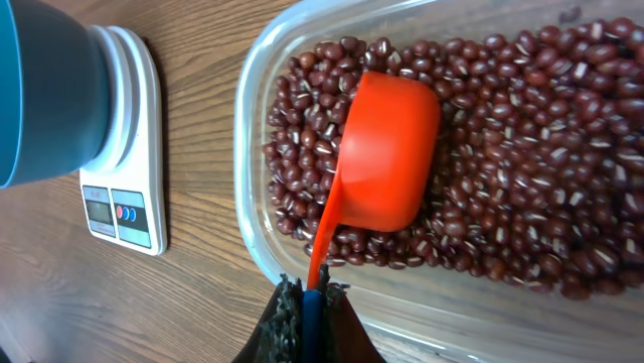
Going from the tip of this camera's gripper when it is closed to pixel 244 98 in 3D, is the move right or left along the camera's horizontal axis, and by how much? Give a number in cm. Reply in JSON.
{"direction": "left", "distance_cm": 3.2}

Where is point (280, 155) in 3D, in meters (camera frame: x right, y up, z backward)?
(-0.017, 0.011, -0.144)

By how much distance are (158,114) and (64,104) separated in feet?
0.229

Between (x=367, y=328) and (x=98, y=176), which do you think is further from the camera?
(x=98, y=176)

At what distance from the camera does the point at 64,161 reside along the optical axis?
0.270 metres

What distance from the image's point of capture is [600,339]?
0.432ft

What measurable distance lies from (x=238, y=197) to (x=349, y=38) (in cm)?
8.0

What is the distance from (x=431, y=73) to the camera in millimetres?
129

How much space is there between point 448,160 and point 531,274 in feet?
0.165

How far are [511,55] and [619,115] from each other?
0.038 metres

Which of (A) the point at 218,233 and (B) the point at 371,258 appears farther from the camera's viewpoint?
(A) the point at 218,233

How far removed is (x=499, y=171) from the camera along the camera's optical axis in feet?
0.408

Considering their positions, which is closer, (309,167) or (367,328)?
(309,167)

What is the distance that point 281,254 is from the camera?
0.142 metres

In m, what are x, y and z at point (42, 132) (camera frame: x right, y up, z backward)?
(-0.205, 0.035, -0.239)

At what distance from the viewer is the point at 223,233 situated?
26.6cm

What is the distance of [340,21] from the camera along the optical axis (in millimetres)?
119

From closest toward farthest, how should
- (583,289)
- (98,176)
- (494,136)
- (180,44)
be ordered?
(583,289), (494,136), (180,44), (98,176)

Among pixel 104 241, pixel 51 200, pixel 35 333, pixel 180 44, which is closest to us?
pixel 180 44

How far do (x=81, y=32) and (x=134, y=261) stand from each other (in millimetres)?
229

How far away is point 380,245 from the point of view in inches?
5.23

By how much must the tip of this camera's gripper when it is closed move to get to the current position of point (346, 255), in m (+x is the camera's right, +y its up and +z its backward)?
(0.012, 0.003, -0.042)

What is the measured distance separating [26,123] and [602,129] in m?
0.322

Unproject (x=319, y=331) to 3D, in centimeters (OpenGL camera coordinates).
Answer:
(0.0, -3.4, -7.3)

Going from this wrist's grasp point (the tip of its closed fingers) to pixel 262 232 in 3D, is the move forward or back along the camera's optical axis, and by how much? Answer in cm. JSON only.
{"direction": "forward", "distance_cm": 4.8}

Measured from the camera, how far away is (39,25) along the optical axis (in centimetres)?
23.3

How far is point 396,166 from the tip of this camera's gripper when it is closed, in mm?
48
